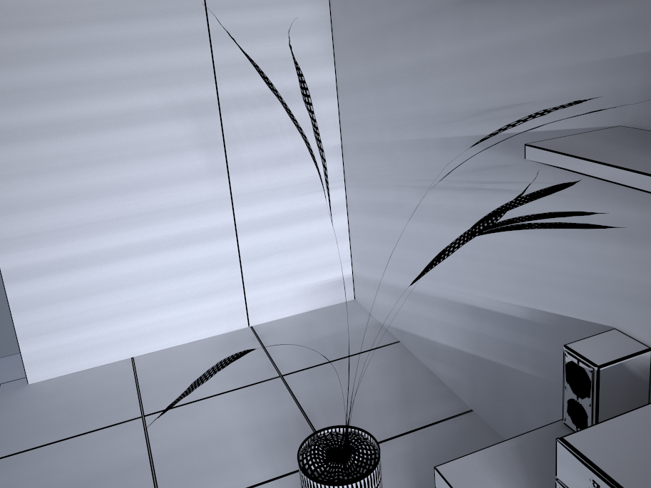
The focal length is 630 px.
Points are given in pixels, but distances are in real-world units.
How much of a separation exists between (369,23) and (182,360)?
70.8 inches

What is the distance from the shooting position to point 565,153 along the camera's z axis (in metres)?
1.30

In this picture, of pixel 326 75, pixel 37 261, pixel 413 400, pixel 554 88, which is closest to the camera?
pixel 554 88

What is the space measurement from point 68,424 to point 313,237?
1.41 meters

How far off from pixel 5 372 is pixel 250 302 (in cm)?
123

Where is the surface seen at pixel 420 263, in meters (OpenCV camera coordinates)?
(0.40, 0.08, 2.67)

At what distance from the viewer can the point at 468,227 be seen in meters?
2.25

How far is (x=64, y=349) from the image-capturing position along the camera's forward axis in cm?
301

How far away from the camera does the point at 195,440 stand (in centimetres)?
251

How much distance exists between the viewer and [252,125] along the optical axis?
118 inches

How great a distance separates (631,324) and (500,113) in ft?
2.33

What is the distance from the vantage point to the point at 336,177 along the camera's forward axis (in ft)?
10.7

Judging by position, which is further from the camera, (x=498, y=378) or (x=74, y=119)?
(x=74, y=119)

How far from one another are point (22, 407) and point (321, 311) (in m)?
1.47

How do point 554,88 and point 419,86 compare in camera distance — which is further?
point 419,86

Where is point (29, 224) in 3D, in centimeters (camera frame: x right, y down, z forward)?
(-131, -9, 278)

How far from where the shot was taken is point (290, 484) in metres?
2.24

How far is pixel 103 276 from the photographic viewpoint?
9.75ft

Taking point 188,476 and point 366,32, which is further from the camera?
point 366,32

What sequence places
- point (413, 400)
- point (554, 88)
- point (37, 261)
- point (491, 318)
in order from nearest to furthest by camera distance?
point (554, 88) < point (491, 318) < point (413, 400) < point (37, 261)

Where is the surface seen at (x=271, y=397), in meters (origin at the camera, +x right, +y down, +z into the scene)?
(-0.23, 0.65, 2.73)

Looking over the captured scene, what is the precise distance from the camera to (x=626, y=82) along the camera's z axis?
1.45 metres

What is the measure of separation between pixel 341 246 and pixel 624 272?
6.26 ft
